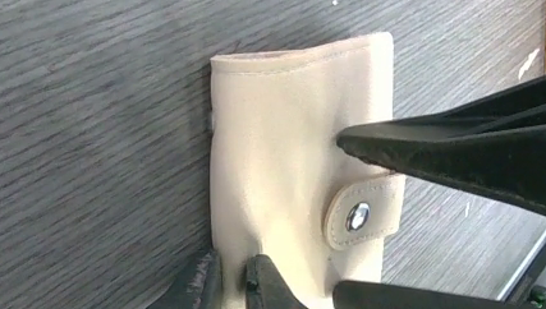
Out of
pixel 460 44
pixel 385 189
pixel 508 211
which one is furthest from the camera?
pixel 508 211

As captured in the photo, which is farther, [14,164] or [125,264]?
[125,264]

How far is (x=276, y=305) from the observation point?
9.9 centimetres

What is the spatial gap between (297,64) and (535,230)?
1.081 ft

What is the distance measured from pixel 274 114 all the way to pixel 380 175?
48 millimetres

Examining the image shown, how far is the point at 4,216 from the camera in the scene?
10.3 cm

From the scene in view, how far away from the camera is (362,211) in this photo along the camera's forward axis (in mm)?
166

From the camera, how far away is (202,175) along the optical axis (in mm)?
142

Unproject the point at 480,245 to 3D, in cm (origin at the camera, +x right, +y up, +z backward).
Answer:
(11.8, -5.3, -32.1)

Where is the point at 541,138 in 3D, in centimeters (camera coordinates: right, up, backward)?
(5.0, 0.3, -10.7)

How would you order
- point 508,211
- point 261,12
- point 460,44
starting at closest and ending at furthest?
point 261,12
point 460,44
point 508,211

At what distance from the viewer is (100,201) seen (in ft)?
0.39

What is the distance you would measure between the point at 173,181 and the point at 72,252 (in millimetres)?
30

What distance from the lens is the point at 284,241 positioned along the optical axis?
0.494 ft

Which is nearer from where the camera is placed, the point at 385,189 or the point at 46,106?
the point at 46,106

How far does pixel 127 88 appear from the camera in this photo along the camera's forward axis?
0.12 m

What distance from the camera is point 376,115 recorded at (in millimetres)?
162

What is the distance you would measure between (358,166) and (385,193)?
1.6 cm

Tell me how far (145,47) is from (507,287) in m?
0.34

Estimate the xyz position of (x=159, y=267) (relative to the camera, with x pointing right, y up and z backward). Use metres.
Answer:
(-0.029, -0.029, -0.136)

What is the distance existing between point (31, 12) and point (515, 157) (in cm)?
9.6

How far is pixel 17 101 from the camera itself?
10.1 centimetres

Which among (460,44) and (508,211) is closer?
(460,44)
